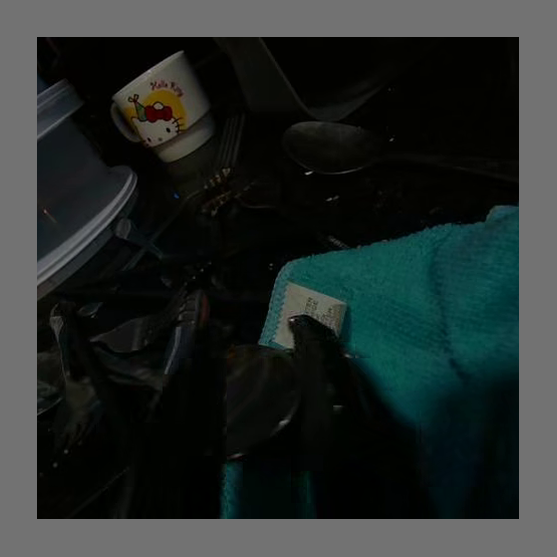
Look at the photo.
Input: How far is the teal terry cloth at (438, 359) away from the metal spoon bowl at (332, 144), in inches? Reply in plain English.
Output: That's roughly 7.1 inches.
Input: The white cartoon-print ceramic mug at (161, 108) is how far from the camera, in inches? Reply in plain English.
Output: 15.7 inches from the camera.
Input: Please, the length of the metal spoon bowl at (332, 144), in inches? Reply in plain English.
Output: 2.4 inches.
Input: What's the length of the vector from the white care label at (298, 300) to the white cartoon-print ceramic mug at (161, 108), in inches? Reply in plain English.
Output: Straight line: 12.8 inches.
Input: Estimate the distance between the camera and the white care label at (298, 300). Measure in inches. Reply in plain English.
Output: Approximately 5.5 inches.
